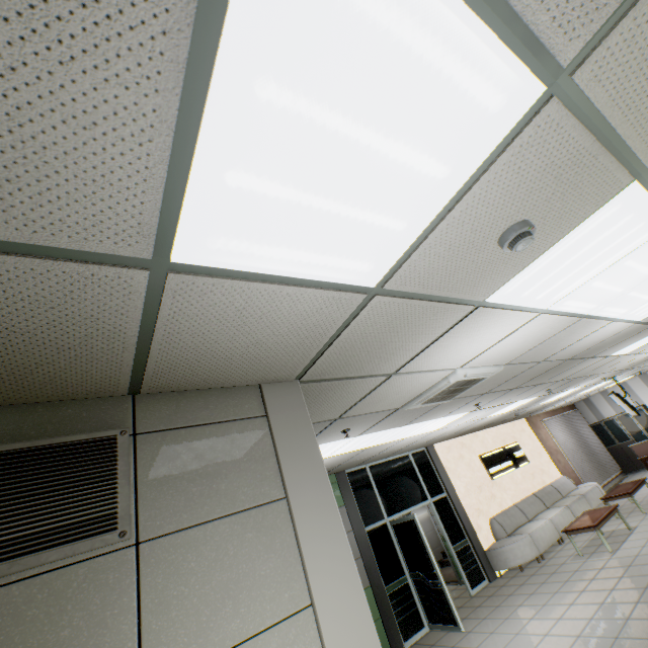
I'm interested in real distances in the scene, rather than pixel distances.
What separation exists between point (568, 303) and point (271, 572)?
3055 millimetres

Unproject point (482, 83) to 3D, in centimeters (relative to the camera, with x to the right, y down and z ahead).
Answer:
(46, -70, 94)

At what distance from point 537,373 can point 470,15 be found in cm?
568

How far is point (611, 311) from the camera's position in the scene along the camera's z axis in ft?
11.7

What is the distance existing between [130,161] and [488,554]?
1059 cm

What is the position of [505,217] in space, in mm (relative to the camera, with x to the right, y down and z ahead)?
(846, -497, 1509)

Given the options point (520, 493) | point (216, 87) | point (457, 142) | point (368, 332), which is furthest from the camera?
point (520, 493)

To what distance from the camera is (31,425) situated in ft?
4.86

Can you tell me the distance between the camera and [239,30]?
68 centimetres

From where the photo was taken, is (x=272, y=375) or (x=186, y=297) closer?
(x=186, y=297)

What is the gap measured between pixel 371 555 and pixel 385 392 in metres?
5.51

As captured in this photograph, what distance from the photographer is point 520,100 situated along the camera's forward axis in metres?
1.03

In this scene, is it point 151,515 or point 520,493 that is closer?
point 151,515

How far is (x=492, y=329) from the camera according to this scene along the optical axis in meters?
2.77

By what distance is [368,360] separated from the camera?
2436 mm

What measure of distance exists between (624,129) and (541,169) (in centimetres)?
34

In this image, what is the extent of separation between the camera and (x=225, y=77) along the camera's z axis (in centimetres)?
73

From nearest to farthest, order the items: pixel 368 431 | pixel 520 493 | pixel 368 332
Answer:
pixel 368 332, pixel 368 431, pixel 520 493

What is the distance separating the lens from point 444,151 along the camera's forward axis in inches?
43.0

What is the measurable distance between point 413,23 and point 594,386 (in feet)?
46.8

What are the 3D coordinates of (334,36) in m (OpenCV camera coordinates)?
(0.02, -0.65, 0.74)

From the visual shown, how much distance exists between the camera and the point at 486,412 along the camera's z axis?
293 inches

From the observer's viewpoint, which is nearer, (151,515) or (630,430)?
(151,515)
